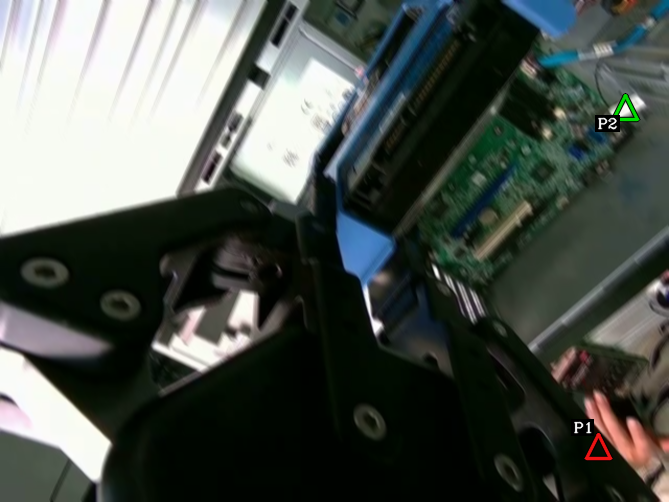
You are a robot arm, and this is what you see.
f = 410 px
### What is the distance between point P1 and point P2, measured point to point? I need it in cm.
38.1 cm

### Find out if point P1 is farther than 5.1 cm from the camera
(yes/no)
Yes

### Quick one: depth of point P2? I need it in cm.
36.6 cm

